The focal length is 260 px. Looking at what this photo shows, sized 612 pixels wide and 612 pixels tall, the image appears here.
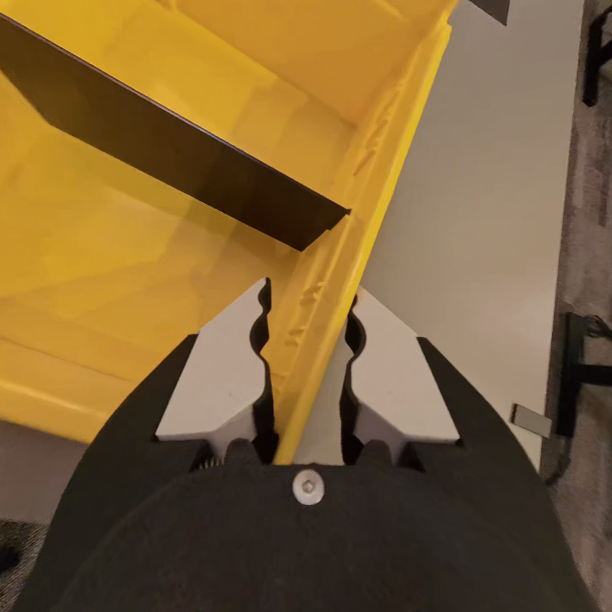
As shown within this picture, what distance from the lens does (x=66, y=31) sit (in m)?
0.15

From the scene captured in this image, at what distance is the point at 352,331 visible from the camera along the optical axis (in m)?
0.11

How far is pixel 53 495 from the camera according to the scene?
15.2cm

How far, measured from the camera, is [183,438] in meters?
0.06

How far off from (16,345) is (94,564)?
0.568 ft

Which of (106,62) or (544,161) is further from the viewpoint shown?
(544,161)

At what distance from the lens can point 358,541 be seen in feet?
0.14

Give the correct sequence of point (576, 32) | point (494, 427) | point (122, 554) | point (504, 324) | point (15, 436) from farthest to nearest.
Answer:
point (576, 32) > point (504, 324) > point (15, 436) > point (494, 427) > point (122, 554)

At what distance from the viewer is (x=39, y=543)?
0.68m

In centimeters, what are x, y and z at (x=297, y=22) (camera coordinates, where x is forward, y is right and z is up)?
(17.9, -0.5, 19.2)

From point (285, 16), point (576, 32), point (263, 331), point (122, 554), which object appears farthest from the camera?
point (576, 32)

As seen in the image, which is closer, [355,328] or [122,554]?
[122,554]

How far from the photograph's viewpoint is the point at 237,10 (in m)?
0.18

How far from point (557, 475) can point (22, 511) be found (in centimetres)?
169.9

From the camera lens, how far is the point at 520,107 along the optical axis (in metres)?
0.30

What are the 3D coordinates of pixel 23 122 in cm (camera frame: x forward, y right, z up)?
(15.6, -16.7, 10.8)

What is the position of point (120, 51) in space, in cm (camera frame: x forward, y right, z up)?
(18.4, -12.9, 17.7)

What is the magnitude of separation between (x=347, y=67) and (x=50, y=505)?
0.34m

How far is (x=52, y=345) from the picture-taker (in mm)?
158

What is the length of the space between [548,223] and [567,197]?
1594 millimetres

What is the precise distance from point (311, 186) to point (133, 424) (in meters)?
0.20

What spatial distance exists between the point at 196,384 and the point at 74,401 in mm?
92

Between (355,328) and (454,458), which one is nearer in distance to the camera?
(454,458)
